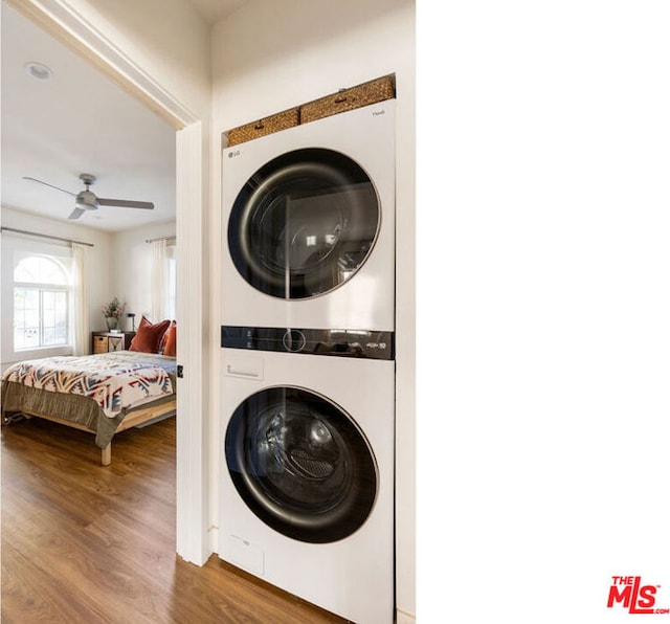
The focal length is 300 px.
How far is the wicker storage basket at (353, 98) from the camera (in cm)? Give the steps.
Opposite edges: (299, 113), (395, 85)
Real size ≈ 36.2 cm
Apparent size = √((395 - 299)² + (113 - 85)²) = 100 px
Depth = focal length × real size / apparent size = 300 × 36.2 / 100 = 108.6 cm
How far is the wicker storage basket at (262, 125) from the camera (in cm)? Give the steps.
Opposite edges: (224, 140), (300, 115)
Real size ≈ 33.4 cm
Apparent size = √((300 - 224)² + (140 - 115)²) = 80 px
Depth = focal length × real size / apparent size = 300 × 33.4 / 80 = 125.2 cm
